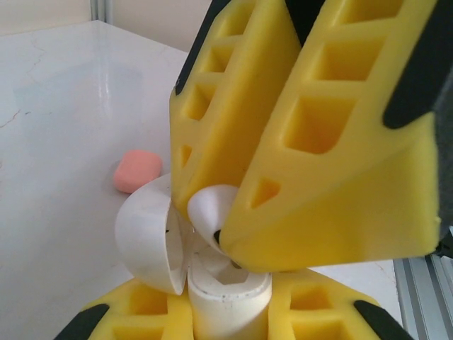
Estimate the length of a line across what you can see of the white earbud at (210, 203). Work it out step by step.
True size ≈ 1.2 cm
Opposite edges: (203, 237), (215, 185)
Size in pixels = √((215 - 203)² + (237 - 185)²) = 53 px
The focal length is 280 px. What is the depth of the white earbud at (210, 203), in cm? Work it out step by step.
Depth = focal length × true size / size in pixels = 280 × 1.2 / 53 = 6.3 cm
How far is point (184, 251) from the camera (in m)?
0.069
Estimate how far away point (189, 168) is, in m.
0.066
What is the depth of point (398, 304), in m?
0.265
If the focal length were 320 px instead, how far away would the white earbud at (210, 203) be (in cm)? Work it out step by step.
Depth = focal length × true size / size in pixels = 320 × 1.2 / 53 = 7.2 cm
